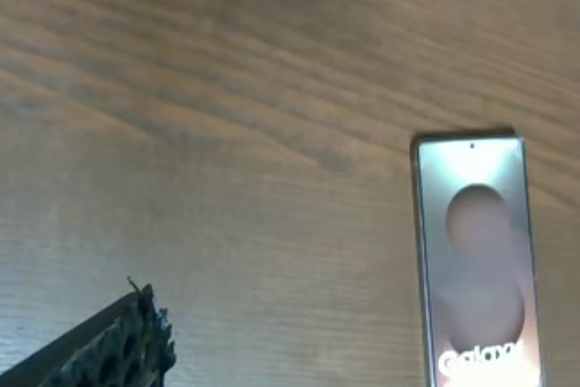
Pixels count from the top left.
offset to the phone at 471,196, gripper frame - 60 mm right, 121 mm down, 224 mm forward
